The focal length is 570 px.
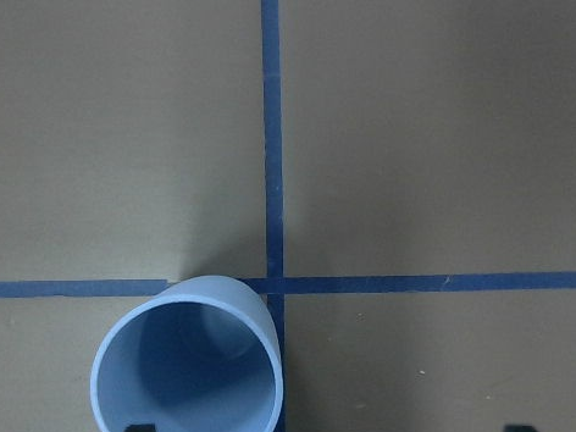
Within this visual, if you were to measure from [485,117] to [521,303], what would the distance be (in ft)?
0.384

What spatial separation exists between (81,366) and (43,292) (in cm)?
5.3

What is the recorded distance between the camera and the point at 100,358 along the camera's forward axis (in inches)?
9.82

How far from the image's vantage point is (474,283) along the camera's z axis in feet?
1.159

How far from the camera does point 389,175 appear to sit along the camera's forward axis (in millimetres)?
347

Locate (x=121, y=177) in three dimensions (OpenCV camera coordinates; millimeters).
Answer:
(-102, -23, 350)

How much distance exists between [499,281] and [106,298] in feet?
0.806

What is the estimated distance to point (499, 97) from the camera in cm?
34.1

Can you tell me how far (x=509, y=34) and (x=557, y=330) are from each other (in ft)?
0.600

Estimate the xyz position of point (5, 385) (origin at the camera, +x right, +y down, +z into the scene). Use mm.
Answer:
(-183, 109, 365)

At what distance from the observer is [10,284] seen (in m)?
0.358

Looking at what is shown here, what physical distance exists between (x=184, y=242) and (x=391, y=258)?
0.128m

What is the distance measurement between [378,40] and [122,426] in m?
0.251

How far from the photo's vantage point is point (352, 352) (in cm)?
36.0

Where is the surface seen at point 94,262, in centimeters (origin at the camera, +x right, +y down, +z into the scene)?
(-12.1, 2.9, 35.6)

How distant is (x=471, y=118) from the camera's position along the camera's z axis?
0.342m

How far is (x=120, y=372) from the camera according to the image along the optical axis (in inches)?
10.86

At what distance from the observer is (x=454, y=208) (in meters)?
0.348
